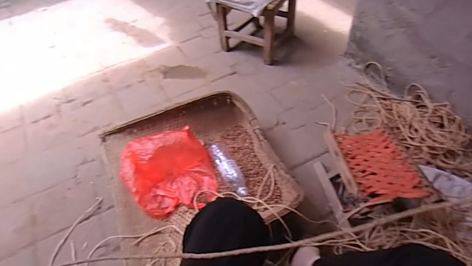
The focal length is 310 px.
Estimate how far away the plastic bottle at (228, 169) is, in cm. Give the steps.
Edge pixels: (213, 143), (244, 196)
Real span: about 20.9 cm
Apparent span = sqrt((244 - 213)^2 + (196 - 143)^2) = 61 px
Depth = focal length * real span / apparent span = 310 * 20.9 / 61 = 106.2 cm
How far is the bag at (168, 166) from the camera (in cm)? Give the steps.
Edge pixels: (127, 187), (210, 156)
Real span: about 29.7 cm
Apparent span = sqrt((210 - 127)^2 + (187 - 156)^2) = 89 px
Depth = focal length * real span / apparent span = 310 * 29.7 / 89 = 103.4 cm
